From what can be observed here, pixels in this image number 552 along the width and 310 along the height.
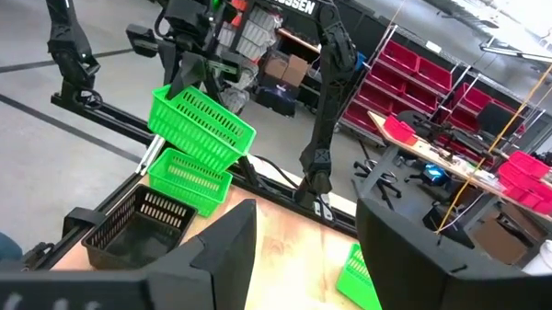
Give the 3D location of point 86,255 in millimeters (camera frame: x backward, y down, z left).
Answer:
(-411, 140, 264)

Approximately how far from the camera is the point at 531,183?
7.687 ft

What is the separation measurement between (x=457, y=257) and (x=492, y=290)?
0.053 ft

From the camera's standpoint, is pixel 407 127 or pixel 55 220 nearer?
pixel 55 220

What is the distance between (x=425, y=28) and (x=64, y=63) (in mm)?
4614

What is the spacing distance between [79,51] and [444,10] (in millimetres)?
4726

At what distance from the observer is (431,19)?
4.117 metres

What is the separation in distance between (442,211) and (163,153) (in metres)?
3.221

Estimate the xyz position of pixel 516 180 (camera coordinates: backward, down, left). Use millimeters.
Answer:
(-2376, 208, -1941)

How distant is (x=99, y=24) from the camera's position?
11.752ft

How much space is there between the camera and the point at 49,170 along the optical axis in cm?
154.7

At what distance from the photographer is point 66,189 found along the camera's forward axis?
149.8 centimetres

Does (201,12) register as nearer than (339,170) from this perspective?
Yes

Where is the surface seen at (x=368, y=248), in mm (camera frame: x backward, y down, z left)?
(-93, 29, -29)

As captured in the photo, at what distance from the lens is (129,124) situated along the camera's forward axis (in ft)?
2.320

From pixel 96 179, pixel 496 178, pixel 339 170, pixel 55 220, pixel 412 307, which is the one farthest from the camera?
pixel 339 170

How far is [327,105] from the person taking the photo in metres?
0.632

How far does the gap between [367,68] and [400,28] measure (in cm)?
65.6

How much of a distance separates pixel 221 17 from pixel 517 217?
3.726 meters

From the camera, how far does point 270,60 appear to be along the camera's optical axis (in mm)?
3570

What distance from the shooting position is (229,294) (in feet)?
0.225

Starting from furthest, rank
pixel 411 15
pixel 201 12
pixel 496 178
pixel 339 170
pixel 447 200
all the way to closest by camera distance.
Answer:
pixel 411 15
pixel 447 200
pixel 339 170
pixel 496 178
pixel 201 12

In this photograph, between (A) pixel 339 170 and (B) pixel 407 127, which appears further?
(A) pixel 339 170
